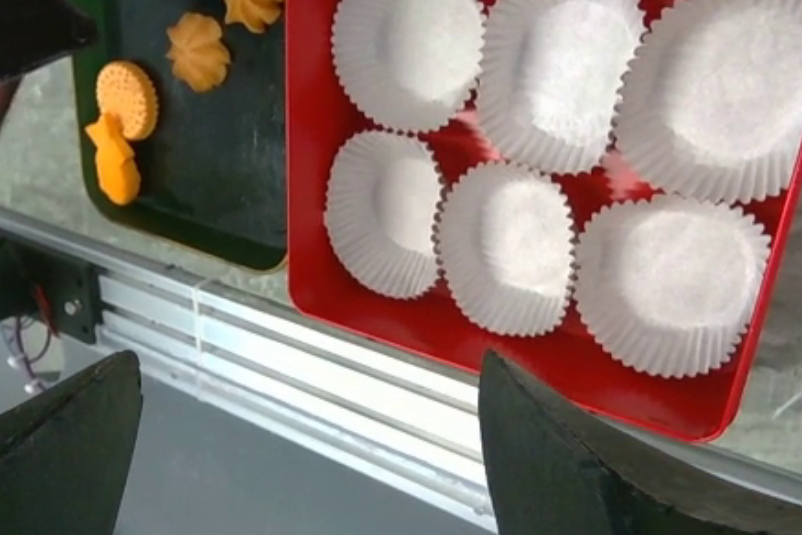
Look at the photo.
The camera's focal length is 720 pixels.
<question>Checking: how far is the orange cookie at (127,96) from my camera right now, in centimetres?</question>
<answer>44.5 cm</answer>
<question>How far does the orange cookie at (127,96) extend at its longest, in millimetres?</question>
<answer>50 mm</answer>
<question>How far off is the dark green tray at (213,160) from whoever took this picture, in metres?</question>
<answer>0.439 m</answer>
